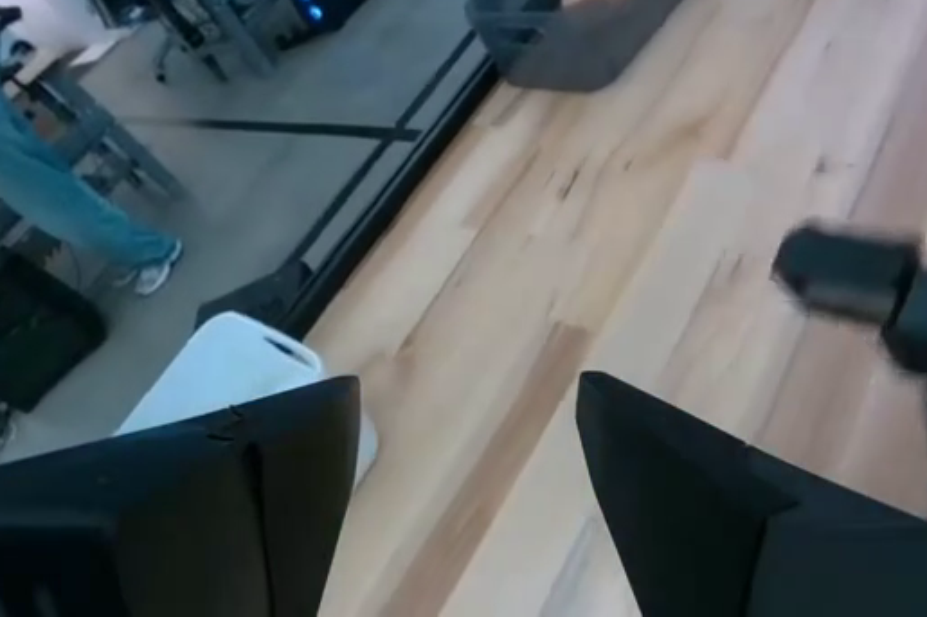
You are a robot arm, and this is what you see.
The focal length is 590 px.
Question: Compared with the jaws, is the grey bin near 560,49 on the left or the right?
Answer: Right.

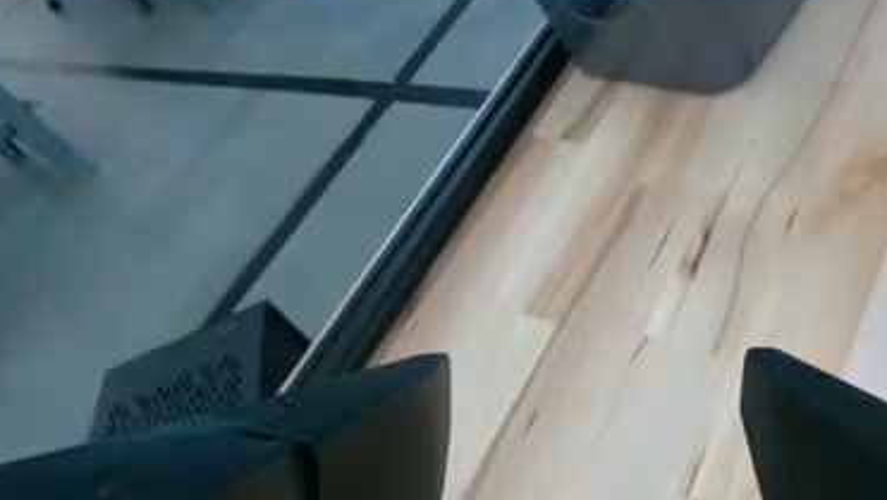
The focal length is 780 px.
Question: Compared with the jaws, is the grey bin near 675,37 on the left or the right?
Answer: Right.

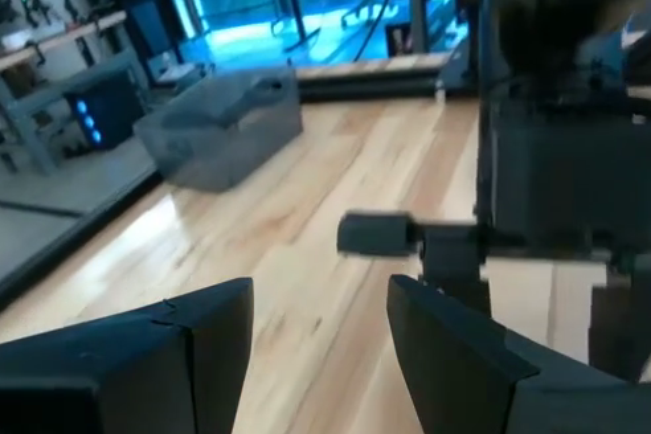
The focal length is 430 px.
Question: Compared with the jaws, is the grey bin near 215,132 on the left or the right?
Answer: Left.

